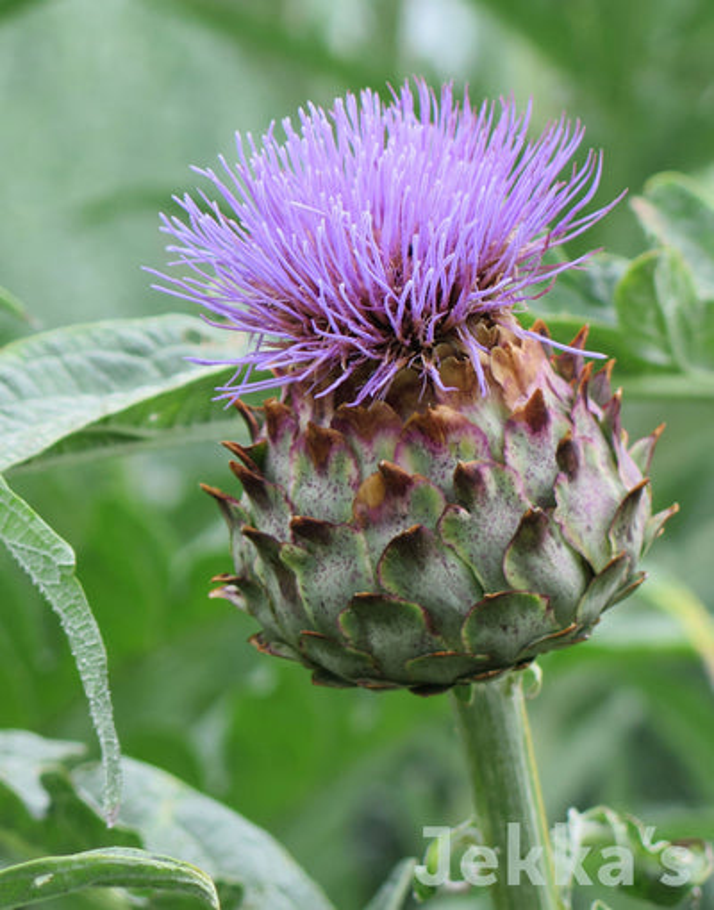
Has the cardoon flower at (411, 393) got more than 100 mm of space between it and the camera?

Yes.

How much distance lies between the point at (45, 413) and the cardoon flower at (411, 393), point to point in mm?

54 mm.

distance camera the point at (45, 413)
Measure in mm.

253 mm.

